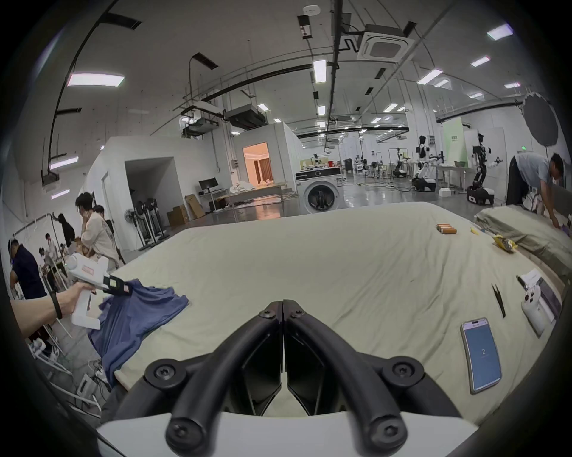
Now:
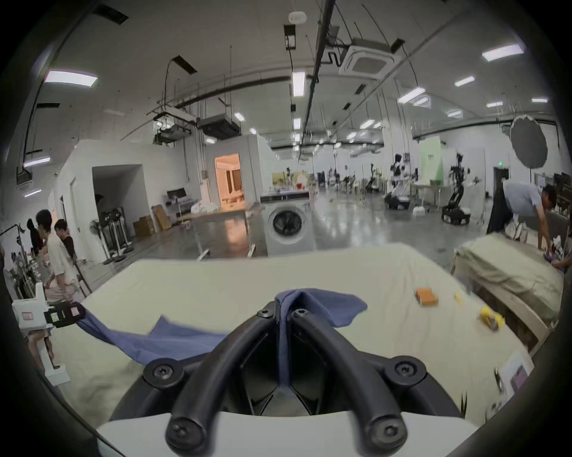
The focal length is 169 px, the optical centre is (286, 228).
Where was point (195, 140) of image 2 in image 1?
[223, 131]
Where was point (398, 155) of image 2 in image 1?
[422, 137]
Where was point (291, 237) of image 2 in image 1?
[324, 211]
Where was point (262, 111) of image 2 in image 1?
[286, 100]
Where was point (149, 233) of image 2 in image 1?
[183, 222]
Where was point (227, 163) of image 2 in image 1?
[254, 153]
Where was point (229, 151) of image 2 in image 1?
[257, 140]
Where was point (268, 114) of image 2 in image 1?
[292, 103]
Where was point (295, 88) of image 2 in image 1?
[317, 75]
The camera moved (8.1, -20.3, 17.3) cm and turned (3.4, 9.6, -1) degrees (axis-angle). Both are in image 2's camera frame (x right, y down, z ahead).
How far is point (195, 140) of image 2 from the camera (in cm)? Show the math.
Match in image 1: (223, 131)
Lens distortion: too large to triangulate
Depth by eye ≈ 552.8 cm
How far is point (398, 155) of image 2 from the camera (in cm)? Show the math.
Match in image 1: (422, 137)
Lens distortion: too large to triangulate
Depth by eye ≈ 369.2 cm
